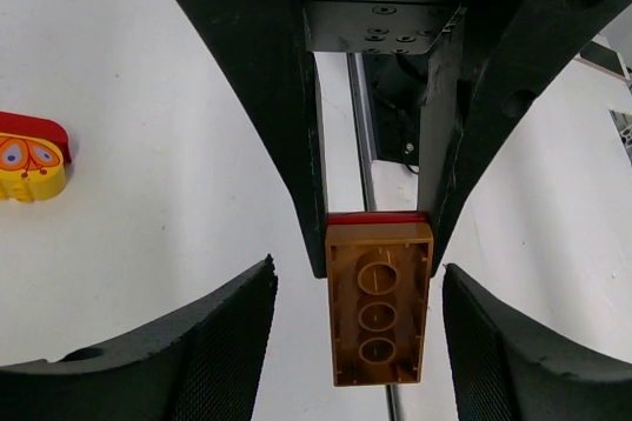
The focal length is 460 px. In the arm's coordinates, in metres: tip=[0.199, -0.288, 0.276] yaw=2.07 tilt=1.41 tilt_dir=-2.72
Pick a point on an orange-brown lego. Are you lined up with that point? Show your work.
Orange-brown lego: pixel (378, 262)
Spot straight below the gripper: (356, 270)
Offset right in the image: about 0.002 m
Offset up in the image: about -0.002 m
Image right, in the arm's axes = (cos(yaw), sin(yaw)) = (cos(2.07), sin(2.07)) = (-0.479, 0.878)
Image up, in the arm's axes = (-sin(yaw), cos(yaw)) = (-0.878, -0.479)
Move = offset right * image right + offset up * image up = 0.002 * (-0.479, 0.878) + (-0.002) * (-0.878, -0.479) = (0.001, 0.003) m
New position = tip + move = (0.199, -0.288) + (0.001, 0.003) = (0.200, -0.285) m
Distance to move = sqrt(0.001^2 + 0.003^2) = 0.003 m
Lined up (within 0.02 m)? 0.003 < 0.02, so yes
